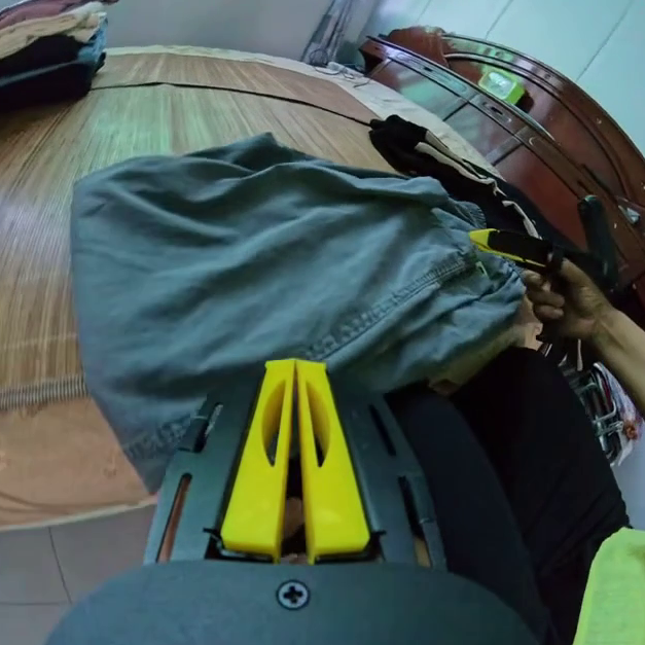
1. Tell me how far into the scene pixel [335, 290] sits, measured from the camera. No need to be exact. Say it as you would aloud.
Two hundred sixty-four millimetres.
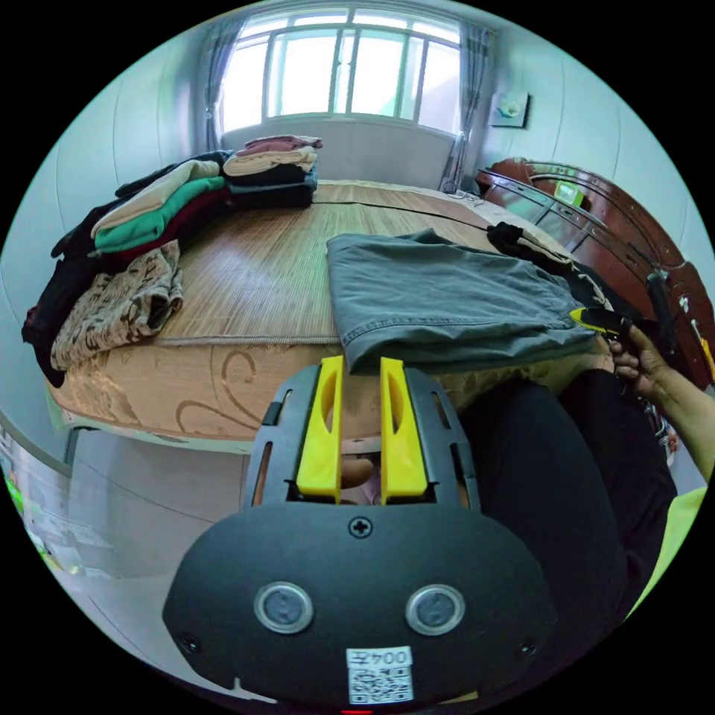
2. Tell me how far into the scene pixel [193, 405] sits, measured from the camera. No need to be exact. Say it as you would aloud.
Two hundred fifty-one millimetres.
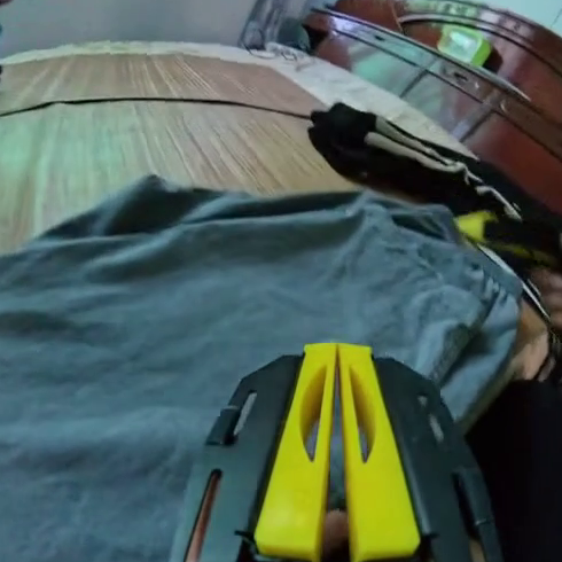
3. Tell me how far into the scene pixel [332, 218] sits, measured from the camera. No need to be exact. Say it as you would aloud.
Three hundred seventy-five millimetres.
